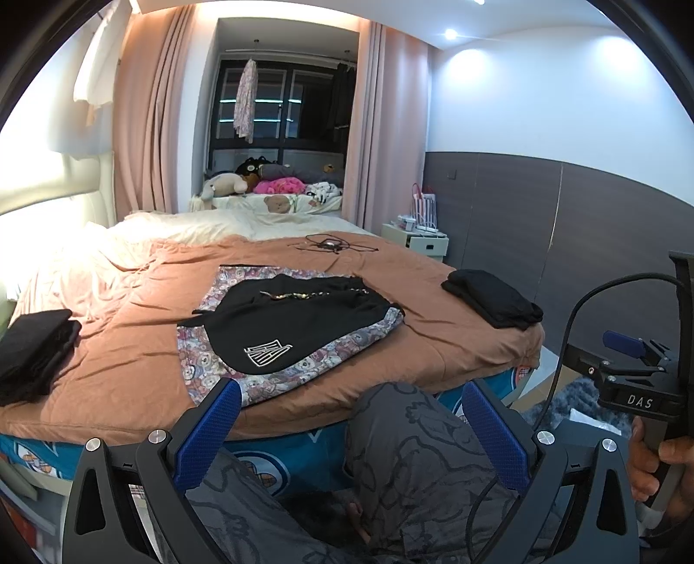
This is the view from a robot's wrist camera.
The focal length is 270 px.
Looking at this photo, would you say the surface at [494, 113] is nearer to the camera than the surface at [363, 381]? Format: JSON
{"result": false}
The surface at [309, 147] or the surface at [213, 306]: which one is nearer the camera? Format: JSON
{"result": "surface at [213, 306]"}
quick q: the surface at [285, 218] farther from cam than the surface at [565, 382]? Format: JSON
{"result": true}
